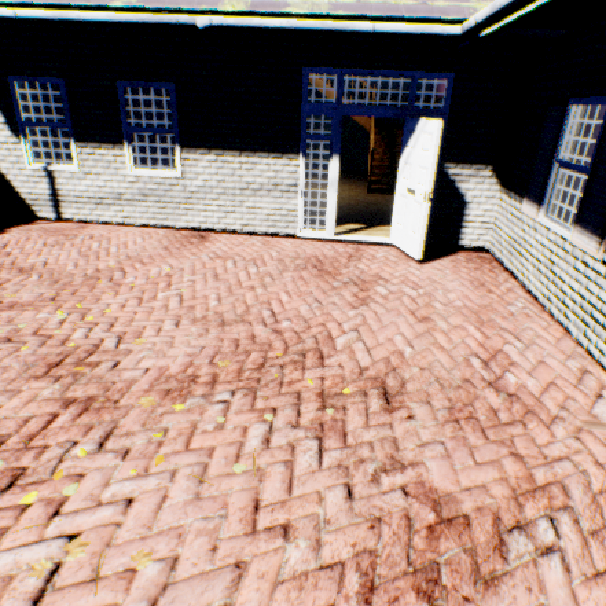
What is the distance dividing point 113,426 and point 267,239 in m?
5.78

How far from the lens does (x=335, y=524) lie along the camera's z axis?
2604 mm

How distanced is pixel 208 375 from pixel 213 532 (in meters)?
1.70

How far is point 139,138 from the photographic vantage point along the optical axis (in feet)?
27.8

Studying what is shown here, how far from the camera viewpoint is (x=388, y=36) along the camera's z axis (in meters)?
6.09

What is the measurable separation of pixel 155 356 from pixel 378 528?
2651mm

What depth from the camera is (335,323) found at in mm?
5260

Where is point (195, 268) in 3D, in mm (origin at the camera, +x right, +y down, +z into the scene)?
(-1639, -520, 6794)

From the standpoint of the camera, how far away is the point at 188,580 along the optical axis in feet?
7.32

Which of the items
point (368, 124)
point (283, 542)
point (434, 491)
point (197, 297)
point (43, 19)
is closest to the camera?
point (283, 542)

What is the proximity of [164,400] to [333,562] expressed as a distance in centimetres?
193

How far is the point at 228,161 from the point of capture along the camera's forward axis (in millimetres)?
8231

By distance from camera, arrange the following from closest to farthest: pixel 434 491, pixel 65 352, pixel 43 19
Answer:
pixel 434 491
pixel 65 352
pixel 43 19

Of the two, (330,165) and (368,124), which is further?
(368,124)

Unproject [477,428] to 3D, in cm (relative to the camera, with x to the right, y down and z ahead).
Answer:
(144, 103, 357)

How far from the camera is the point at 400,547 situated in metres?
2.48

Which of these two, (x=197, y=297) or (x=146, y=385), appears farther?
(x=197, y=297)

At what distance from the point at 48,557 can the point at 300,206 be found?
6.99 metres

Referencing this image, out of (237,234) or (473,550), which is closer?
(473,550)

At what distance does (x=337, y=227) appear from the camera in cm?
933

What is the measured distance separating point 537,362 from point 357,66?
5564 mm

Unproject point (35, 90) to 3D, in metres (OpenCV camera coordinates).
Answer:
(-4.99, -3.96, 8.36)

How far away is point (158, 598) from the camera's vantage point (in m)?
2.14
